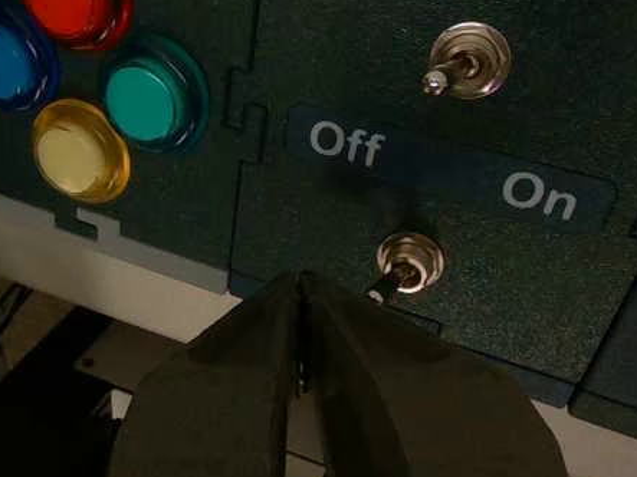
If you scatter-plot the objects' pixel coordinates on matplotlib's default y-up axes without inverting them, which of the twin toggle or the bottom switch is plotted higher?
The bottom switch.

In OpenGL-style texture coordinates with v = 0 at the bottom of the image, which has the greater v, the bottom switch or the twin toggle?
The twin toggle.

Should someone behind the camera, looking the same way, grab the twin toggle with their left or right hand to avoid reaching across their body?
Right.

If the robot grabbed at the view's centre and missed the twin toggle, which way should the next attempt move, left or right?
Right.

